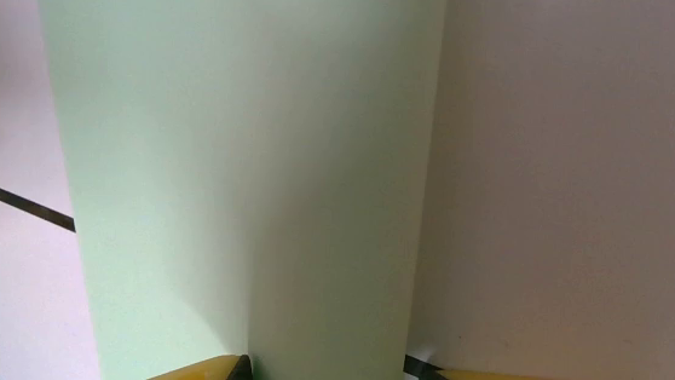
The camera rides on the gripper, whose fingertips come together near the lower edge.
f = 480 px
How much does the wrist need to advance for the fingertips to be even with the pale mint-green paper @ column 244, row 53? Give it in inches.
I'd say 0.4 inches.
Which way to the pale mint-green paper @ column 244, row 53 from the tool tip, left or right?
Going by the photo, left.
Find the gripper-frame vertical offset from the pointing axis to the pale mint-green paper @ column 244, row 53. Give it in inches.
You'd move 2.3 inches up.
